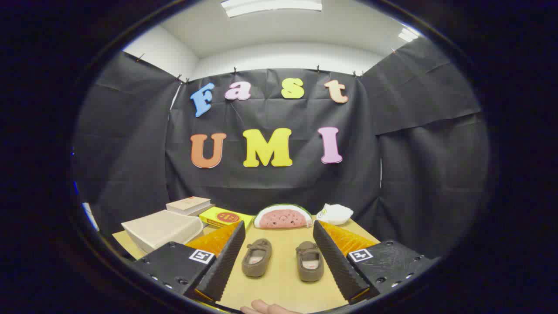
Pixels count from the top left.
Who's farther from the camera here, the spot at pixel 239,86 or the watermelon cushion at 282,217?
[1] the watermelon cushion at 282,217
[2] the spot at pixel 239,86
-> 2
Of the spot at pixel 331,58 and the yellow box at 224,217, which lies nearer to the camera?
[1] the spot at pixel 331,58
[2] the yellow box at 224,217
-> 2
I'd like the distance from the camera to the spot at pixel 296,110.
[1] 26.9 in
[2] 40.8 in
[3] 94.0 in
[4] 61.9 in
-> 2
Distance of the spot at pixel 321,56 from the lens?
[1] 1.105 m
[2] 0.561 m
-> 1
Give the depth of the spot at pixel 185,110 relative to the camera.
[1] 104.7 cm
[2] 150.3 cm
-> 1
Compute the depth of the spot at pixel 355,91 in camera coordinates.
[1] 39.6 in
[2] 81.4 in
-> 1
